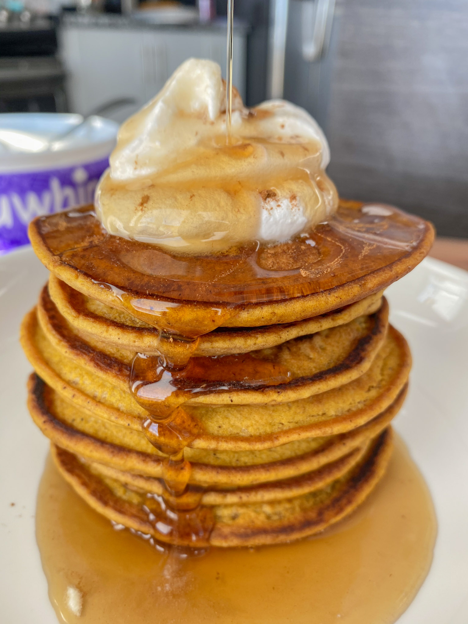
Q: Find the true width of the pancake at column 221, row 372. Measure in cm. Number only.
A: 10
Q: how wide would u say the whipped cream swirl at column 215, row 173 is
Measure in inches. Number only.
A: 2
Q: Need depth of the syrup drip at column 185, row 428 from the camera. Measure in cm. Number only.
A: 18
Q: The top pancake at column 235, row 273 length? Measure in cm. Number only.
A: 9
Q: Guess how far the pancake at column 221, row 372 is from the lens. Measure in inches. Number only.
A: 7
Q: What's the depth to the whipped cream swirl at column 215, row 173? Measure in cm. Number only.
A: 18
